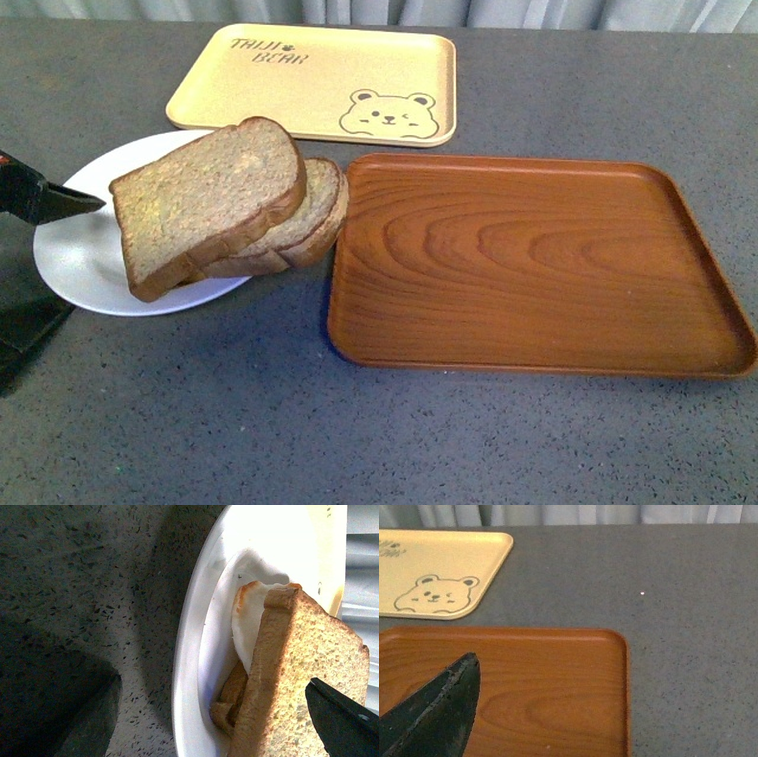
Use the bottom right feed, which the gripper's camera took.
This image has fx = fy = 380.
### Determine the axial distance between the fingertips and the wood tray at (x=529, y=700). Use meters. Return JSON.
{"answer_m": 0.192}

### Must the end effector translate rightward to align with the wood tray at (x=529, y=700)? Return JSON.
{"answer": false}

